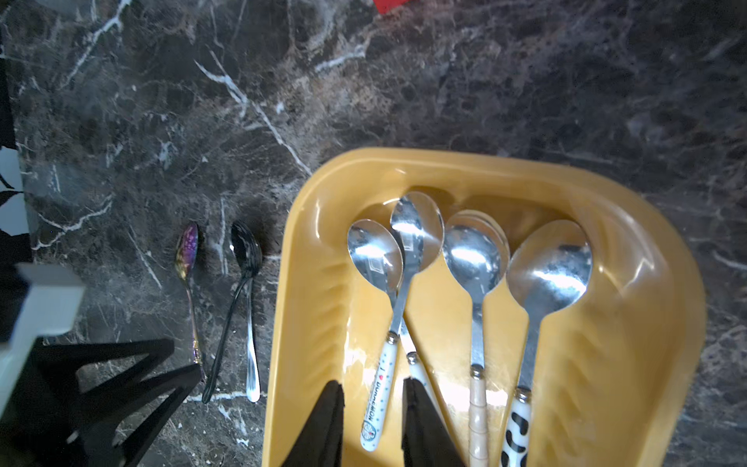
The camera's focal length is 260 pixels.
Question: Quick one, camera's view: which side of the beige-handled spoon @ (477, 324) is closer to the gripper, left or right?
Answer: left

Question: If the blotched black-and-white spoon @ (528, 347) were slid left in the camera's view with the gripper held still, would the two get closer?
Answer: yes

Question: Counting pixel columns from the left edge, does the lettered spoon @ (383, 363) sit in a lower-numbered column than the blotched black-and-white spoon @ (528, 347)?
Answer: yes

